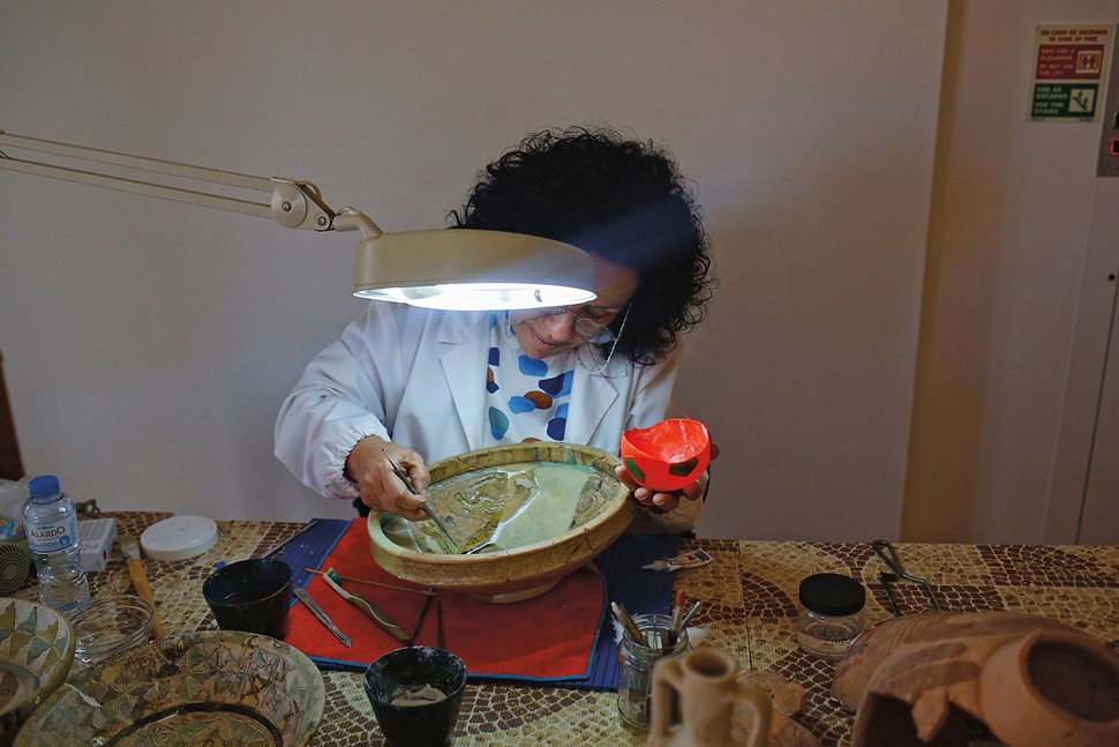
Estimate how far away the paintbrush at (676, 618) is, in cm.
114.7
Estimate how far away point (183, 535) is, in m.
1.647
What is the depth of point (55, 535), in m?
1.442
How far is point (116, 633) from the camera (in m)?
1.307
